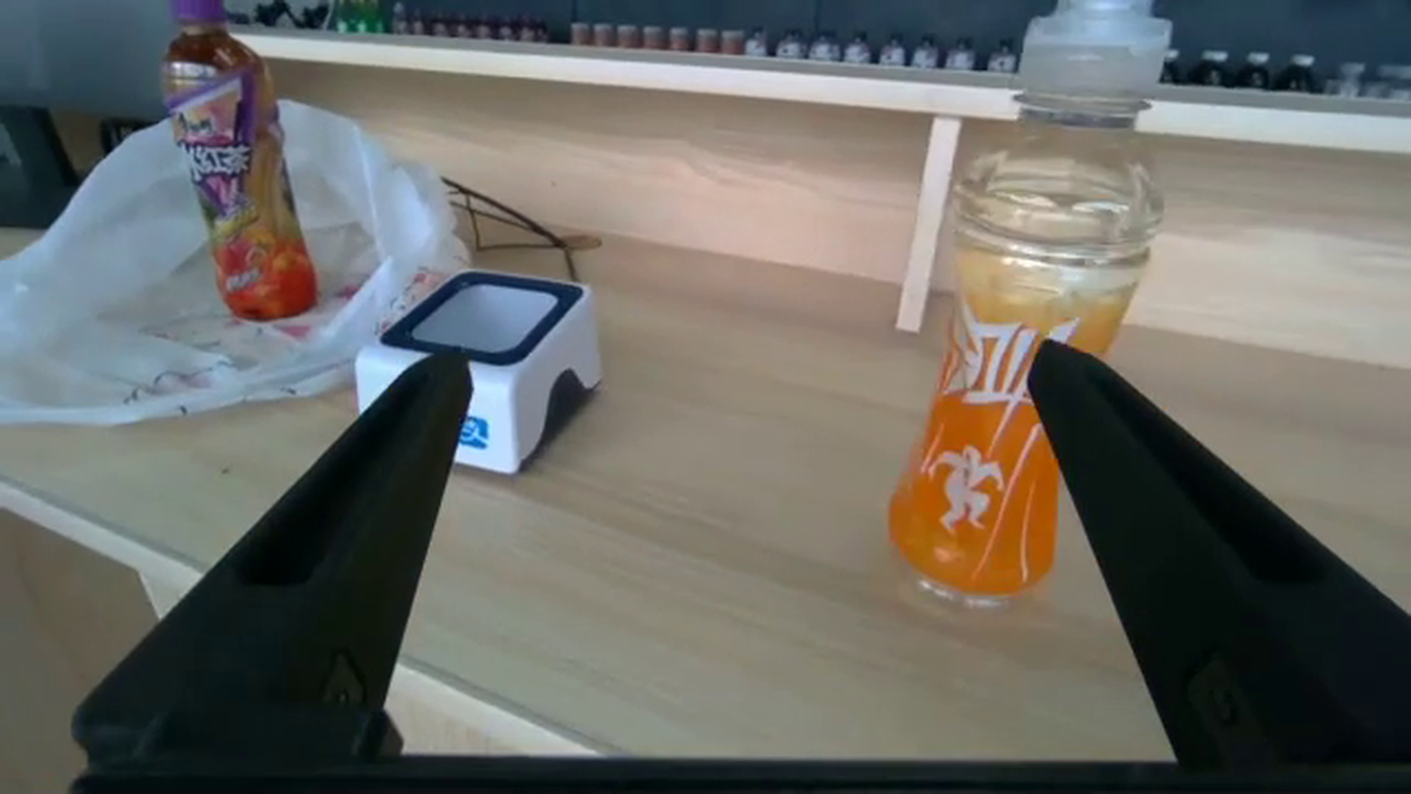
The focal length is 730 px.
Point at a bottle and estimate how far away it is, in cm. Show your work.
Location: (1054, 210)
Edge pixels: (957, 270), (1119, 321)
Size in the image = √((1119 − 957)² + (321 − 270)²) = 170 px
True size ≈ 5.4 cm
Distance = focal length × true size / size in the image = 730 × 5.4 / 170 = 23.2 cm
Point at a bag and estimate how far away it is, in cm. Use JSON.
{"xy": [128, 349], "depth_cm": 49.0}
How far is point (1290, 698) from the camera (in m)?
0.069
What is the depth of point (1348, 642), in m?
0.068
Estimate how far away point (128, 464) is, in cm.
38.2
